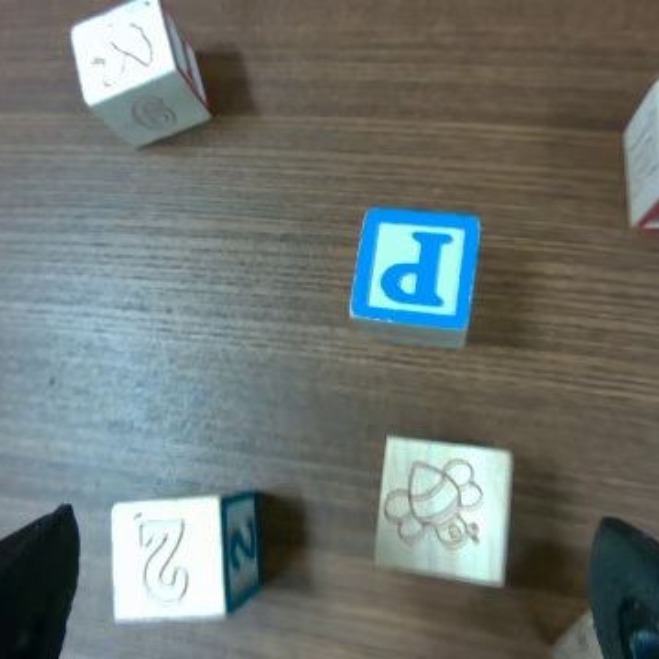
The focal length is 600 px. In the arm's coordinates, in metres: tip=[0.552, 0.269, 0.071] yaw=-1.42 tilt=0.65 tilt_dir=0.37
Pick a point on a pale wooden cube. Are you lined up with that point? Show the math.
Pale wooden cube: pixel (442, 531)
Where the gripper would land if lowered vertically: (367, 514)
Error right in the image ~ 0.018 m
Error up in the image ~ -0.003 m
Image right, in the arm's axes = (cos(yaw), sin(yaw)) = (cos(-1.42), sin(-1.42)) = (0.150, -0.989)
Image up, in the arm's axes = (-sin(yaw), cos(yaw)) = (0.989, 0.150)
Move = error right * image right + error up * image up = 0.018 * (0.150, -0.989) + (-0.003) * (0.989, 0.150) = (0.000, -0.018) m
New position = tip + move = (0.552, 0.269) + (0.000, -0.018) = (0.552, 0.251) m
Length of the move = sqrt(0.000**2 + (-0.018)**2) = 0.018 m
Lined up (within 0.02 m)? 0.018 < 0.02, so yes
